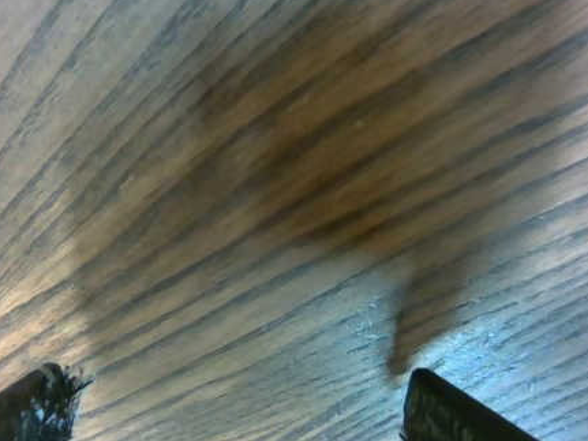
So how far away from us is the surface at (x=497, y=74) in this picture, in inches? about 3.1 in
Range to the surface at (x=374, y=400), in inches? about 4.3 in
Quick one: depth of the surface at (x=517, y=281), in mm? about 95 mm
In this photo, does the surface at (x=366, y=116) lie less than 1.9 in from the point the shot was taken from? nope
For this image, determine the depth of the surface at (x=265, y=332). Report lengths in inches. about 4.1 in
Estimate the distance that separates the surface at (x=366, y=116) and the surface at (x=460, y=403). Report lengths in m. about 0.053 m
